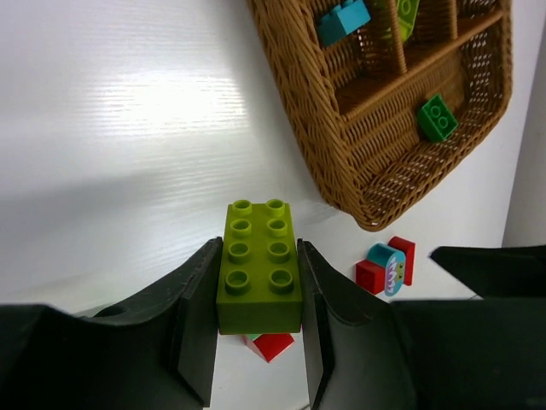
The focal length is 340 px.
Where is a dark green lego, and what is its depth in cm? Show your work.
Location: (437, 121)
Edge pixels: (425, 104), (447, 137)
Size in the image = sqrt((447 - 425)^2 + (137 - 104)^2) = 40 px
Real size ≈ 4.8 cm
Depth = focal length * real size / size in the image = 340 * 4.8 / 40 = 40.8 cm
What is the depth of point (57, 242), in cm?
23.1
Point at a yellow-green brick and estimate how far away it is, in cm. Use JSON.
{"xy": [258, 296], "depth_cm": 11.8}
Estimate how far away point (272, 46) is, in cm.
27.2
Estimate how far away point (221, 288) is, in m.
0.122
